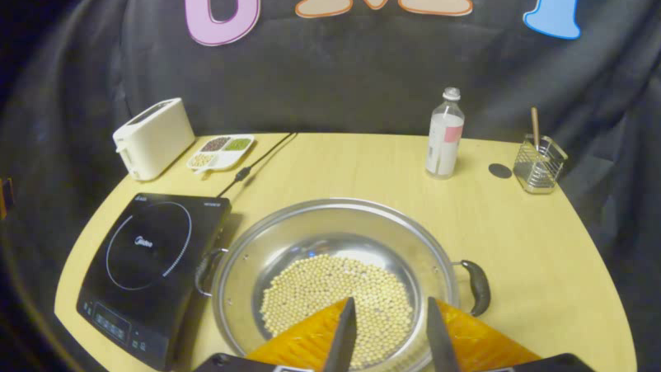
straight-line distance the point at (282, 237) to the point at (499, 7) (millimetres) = 632
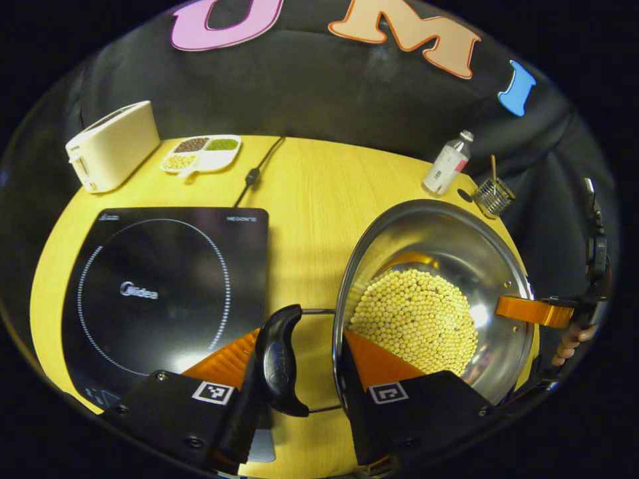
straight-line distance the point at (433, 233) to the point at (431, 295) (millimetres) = 78
